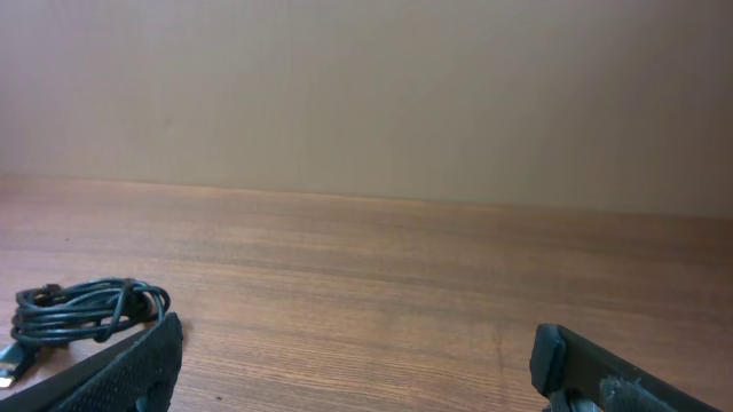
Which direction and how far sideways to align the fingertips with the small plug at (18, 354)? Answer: 11.5 inches left
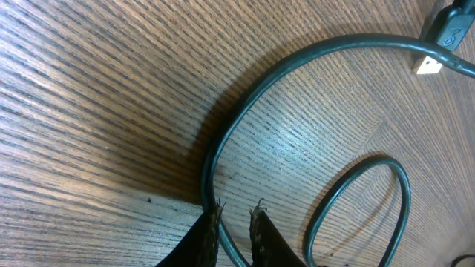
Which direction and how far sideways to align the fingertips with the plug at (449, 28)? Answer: 4.1 inches right
